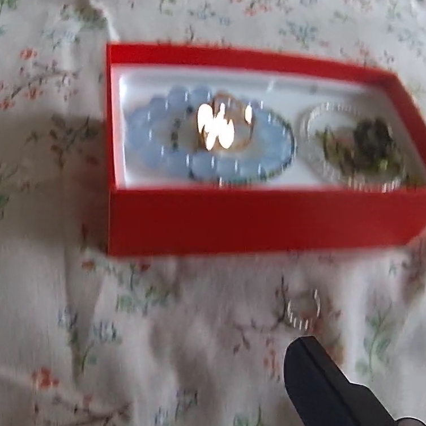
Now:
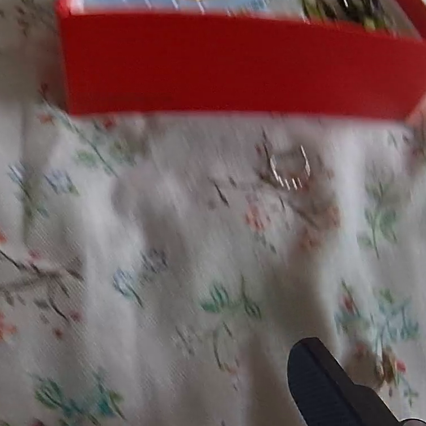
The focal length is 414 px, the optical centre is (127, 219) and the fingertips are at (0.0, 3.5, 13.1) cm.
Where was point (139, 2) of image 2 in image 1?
[178, 161]
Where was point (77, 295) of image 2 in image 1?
out of view
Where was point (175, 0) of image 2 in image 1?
[211, 155]
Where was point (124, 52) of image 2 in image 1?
[167, 218]
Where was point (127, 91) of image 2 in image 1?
[164, 242]
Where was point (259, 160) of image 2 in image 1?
[277, 303]
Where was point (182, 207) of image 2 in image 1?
[211, 352]
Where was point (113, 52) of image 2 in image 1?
[156, 217]
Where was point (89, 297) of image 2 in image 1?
out of view
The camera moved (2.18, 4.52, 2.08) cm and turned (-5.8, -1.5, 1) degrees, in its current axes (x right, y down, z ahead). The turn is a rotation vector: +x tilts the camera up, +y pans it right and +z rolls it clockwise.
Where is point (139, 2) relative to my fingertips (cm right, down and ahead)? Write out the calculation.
Same point in image 1: (178, 161)
Lens distortion: too large to triangulate
Depth by eye ≈ 15.5 cm
Right of the camera ≈ 0.5 cm
Down from the camera ≈ -9.0 cm
From the fingertips = (right, down, depth) - fingertips = (0.5, -9.0, 15.5) - (0.0, 3.5, 13.1) = (0.5, -12.5, 2.4) cm
Between the fingers? no
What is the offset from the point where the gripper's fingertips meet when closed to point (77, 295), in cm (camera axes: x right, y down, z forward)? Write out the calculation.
Same point in image 1: out of view, so can't triangulate
Depth by eye ≈ 14.3 cm
Right of the camera = (x - centre x) · depth / focal length = (77 - 127) · 14.3 / 414 = -1.7 cm
Down from the camera = (y - centre y) · depth / focal length = (295 - 219) · 14.3 / 414 = 2.6 cm
From the fingertips = (right, down, depth) - fingertips = (-1.7, 2.6, 14.3) - (0.0, 3.5, 13.1) = (-1.7, -0.9, 1.2) cm
Between the fingers? maybe
